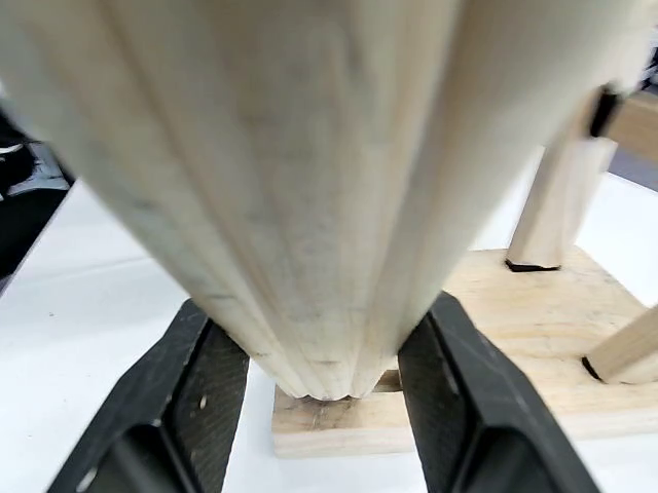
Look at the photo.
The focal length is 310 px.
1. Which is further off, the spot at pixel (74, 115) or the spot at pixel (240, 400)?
spot at pixel (240, 400)
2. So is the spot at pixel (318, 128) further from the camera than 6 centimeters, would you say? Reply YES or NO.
NO
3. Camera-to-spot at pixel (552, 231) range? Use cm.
18.9
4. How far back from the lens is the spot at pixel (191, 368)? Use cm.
5.9
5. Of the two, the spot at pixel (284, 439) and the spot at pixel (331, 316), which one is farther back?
spot at pixel (284, 439)
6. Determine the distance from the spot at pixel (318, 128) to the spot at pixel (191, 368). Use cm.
4.8
